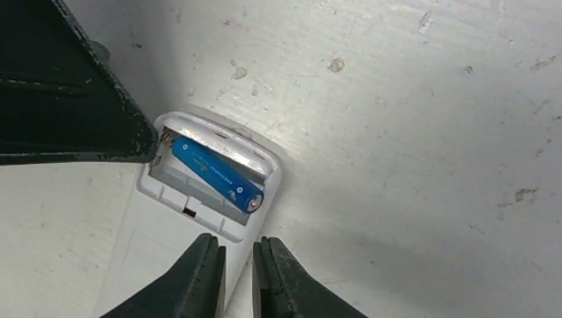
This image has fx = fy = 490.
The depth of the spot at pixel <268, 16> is 18.0 cm.
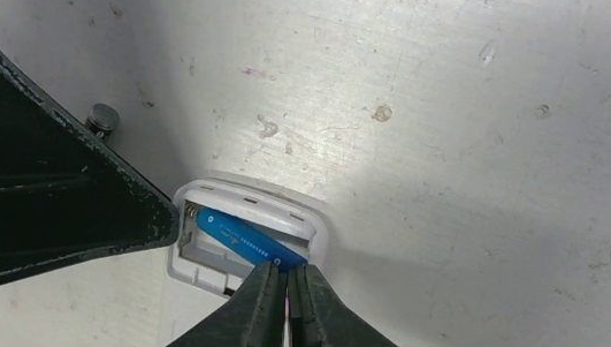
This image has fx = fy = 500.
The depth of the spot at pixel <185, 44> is 16.6 cm.
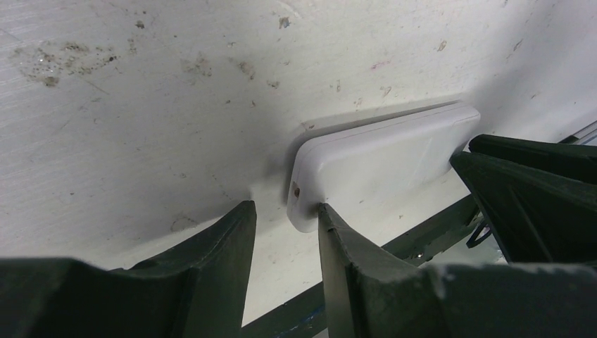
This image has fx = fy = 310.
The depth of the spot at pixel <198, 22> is 9.0 cm.
